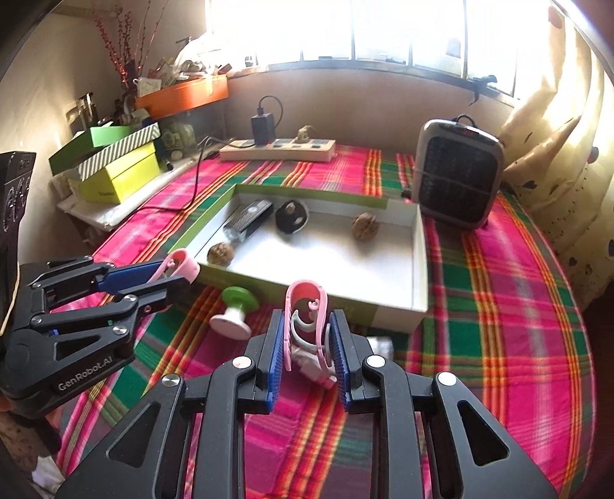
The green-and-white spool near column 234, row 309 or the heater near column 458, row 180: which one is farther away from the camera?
heater
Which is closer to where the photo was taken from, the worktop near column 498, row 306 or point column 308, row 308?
point column 308, row 308
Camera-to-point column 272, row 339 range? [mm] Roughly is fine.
89
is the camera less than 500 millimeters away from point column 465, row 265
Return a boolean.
true
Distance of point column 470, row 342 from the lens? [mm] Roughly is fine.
160
